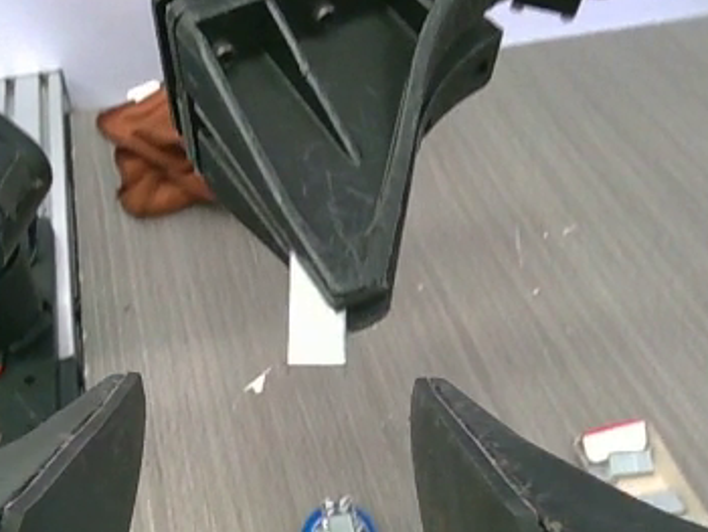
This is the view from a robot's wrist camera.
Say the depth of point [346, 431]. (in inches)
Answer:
17.2in from the camera.
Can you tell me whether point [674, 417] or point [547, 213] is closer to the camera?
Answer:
I'd say point [674, 417].
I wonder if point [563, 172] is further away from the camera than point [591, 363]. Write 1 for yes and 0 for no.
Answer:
1
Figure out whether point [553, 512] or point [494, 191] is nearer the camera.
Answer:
Point [553, 512] is nearer the lens.
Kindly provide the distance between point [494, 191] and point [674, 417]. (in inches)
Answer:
approx 8.3in
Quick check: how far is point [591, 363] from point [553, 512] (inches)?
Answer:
16.2in or so.
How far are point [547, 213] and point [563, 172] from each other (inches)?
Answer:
Roughly 2.0in.
